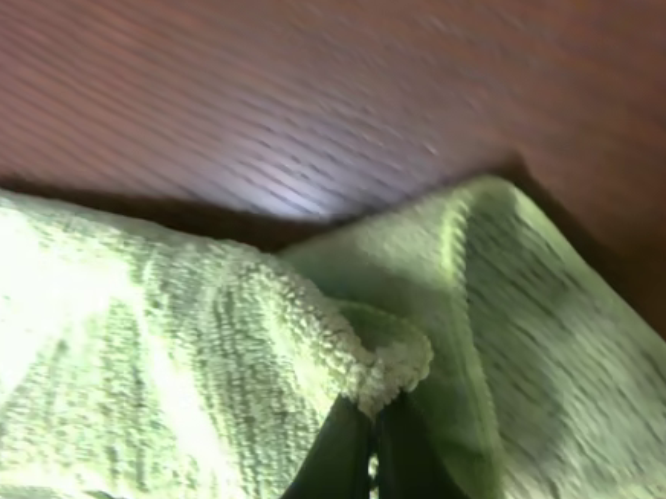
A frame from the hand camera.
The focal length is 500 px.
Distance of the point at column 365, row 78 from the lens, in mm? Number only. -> 116
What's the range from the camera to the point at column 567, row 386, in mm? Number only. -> 109
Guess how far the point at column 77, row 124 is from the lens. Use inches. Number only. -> 6.1
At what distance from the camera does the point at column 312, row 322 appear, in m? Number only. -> 0.106
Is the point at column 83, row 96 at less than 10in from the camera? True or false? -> True
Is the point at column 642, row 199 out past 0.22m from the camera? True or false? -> False
